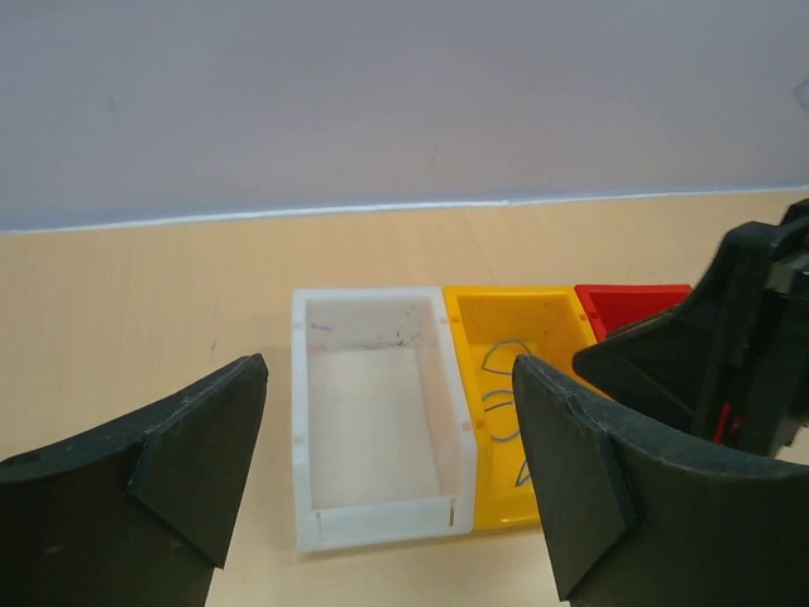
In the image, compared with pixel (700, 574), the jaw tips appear higher.
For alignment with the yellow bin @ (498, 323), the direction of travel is right.
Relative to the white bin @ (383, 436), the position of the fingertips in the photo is higher.
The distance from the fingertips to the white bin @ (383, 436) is 26.8 cm.
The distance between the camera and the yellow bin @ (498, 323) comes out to 44.5 cm.
